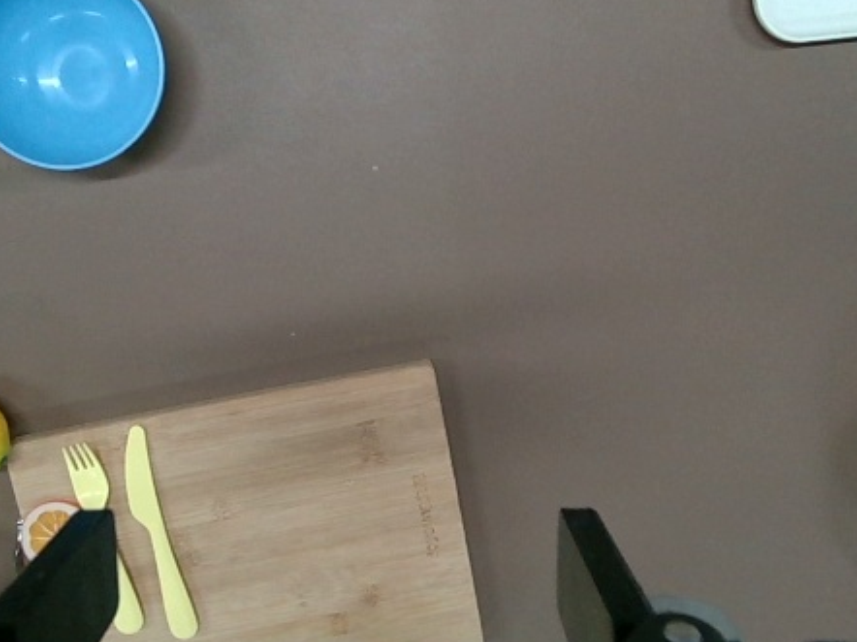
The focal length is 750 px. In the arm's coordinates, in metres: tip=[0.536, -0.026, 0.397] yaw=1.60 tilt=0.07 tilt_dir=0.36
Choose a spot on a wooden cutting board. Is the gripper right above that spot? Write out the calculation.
Wooden cutting board: pixel (309, 495)
Where the gripper would land: (361, 245)
Gap right in the picture ≈ -0.045 m
Gap up in the picture ≈ -0.189 m
Picture right, in the arm's axes = (cos(yaw), sin(yaw)) = (cos(1.60), sin(1.60)) = (-0.029, 1.000)
Picture up, in the arm's axes = (-sin(yaw), cos(yaw)) = (-1.000, -0.029)
Move = gap right * picture right + gap up * picture up = -0.045 * (-0.029, 1.000) + (-0.189) * (-1.000, -0.029) = (0.190, -0.040) m
Goal = tip + move = (0.536, -0.026) + (0.190, -0.040) = (0.726, -0.066) m
Length of the move = sqrt(0.190^2 + (-0.040)^2) = 0.194 m
Lined up (within 0.02 m)? 0.194 >= 0.02, so no
